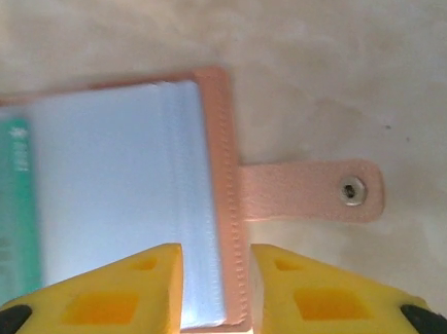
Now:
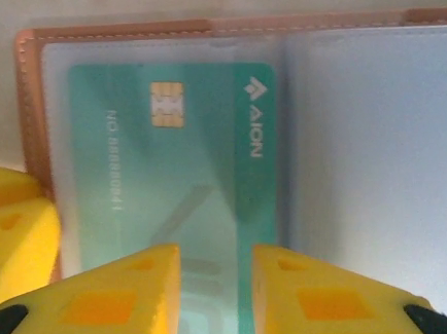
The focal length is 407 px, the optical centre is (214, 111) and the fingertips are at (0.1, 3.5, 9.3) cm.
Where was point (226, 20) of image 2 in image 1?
[3, 97]
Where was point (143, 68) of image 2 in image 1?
out of view
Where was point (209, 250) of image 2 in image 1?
[2, 231]
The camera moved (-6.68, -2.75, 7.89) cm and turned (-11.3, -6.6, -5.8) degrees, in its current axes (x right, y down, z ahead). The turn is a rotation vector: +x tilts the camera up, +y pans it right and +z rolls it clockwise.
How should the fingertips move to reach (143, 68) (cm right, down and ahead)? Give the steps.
Same point in image 1: out of view, so can't triangulate
Depth ≈ 10.1 cm
Right of the camera = (x - centre x) · depth / focal length = (143 - 214) · 10.1 / 407 = -1.8 cm
Down from the camera = (y - centre y) · depth / focal length = (68 - 111) · 10.1 / 407 = -1.1 cm
Offset = (right, down, depth) - fingertips = (-1.8, -1.1, 10.1) - (0.1, 3.5, 9.3) = (-1.9, -4.6, 0.8) cm
Is that point where the fingertips would close? no
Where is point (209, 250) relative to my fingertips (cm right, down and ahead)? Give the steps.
Same point in image 1: (2, 231)
Lens distortion: small
Corrected for the turn = (2, 231) rotated by (11.3, 6.6, 5.8) degrees = (58, 126)
Parallax in x = 58 - 209 = -151 px
Pixels from centre = 58 - 214 = -156 px
Depth = (focal length · move right - pixels from centre · move ahead) / parallax = (407 · (-6.68) - (-156) · 7.89) / (-151) = (-2718.76 - (-1230.84)) / (-151) = -1487.92 / (-151) = 9.9 cm
Right of the camera = (x - centre x) · depth / focal length = (209 - 214) · 9.9 / 407 = -0.1 cm
Down from the camera = (y - centre y) · depth / focal length = (250 - 111) · 9.9 / 407 = 3.4 cm
Offset = (right, down, depth) - fingertips = (-0.1, 3.4, 9.9) - (0.1, 3.5, 9.3) = (-0.2, -0.1, 0.6) cm
Is that point where the fingertips would close? maybe
